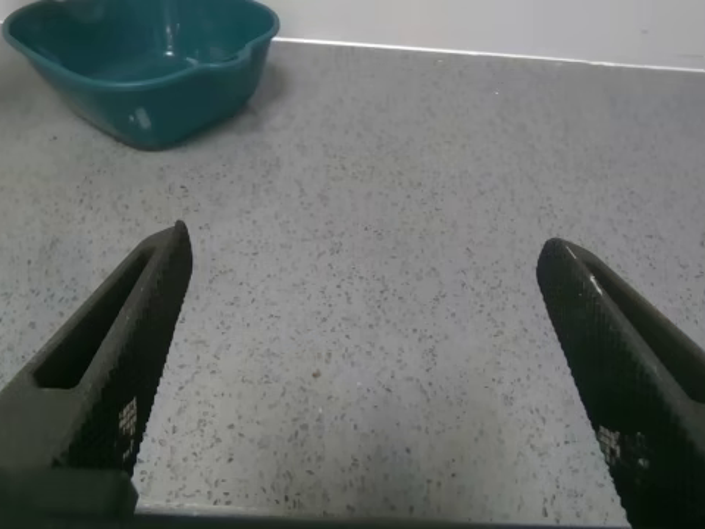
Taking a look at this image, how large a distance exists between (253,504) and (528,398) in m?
0.170

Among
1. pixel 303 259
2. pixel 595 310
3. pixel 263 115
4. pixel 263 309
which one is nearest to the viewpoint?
pixel 595 310

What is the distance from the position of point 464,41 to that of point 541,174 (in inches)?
9.81

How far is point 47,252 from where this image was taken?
33.9cm

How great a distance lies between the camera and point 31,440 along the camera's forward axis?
63 millimetres

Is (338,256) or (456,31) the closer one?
(338,256)

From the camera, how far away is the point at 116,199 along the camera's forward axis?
1.270 ft

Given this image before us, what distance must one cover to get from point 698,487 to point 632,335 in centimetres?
2.7

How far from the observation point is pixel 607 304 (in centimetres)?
9.8

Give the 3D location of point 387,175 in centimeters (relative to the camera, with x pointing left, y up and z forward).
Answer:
(-3.1, 8.1, 44.0)

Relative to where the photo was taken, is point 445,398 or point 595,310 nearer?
point 595,310

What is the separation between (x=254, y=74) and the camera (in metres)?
0.447

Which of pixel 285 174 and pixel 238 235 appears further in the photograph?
pixel 285 174

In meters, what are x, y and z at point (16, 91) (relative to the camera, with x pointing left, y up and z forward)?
(0.369, 0.190, 0.500)

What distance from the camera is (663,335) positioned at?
9.2 cm

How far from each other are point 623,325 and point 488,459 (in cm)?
19.5

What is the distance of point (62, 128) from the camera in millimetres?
457

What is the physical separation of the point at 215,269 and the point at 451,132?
0.952 ft

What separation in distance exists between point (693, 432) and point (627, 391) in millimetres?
16

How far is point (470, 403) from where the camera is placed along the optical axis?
0.937 ft

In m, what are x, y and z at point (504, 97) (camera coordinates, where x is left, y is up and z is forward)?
(-0.174, 0.191, 0.559)

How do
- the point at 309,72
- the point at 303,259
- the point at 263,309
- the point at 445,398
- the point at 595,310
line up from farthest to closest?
the point at 309,72 > the point at 303,259 > the point at 263,309 > the point at 445,398 > the point at 595,310

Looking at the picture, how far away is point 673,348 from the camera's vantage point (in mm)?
89
